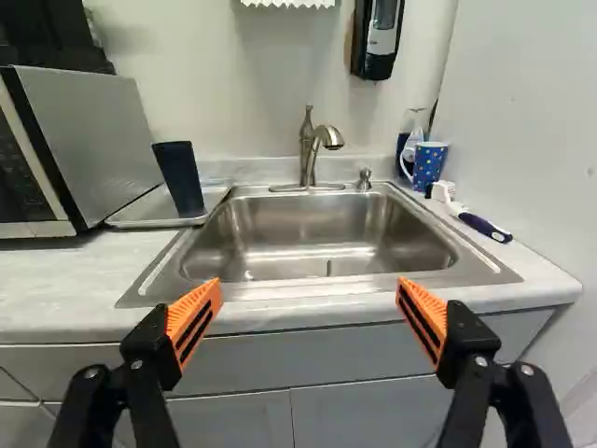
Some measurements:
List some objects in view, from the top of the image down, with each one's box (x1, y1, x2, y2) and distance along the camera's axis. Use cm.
black soap dispenser: [351, 0, 405, 81]; 56.2 cm
silver faucet: [269, 105, 345, 192]; 61.4 cm
clear plastic bottle: [395, 108, 427, 178]; 74.5 cm
dark blue cup: [152, 141, 205, 217]; 51.6 cm
blue polka dot mug: [400, 142, 449, 192]; 65.5 cm
silver faucet: [355, 167, 372, 192]; 74.2 cm
drying tray: [105, 179, 232, 230]; 59.3 cm
blue and white brush: [426, 180, 513, 244]; 62.1 cm
stainless steel sink: [117, 183, 521, 307]; 75.2 cm

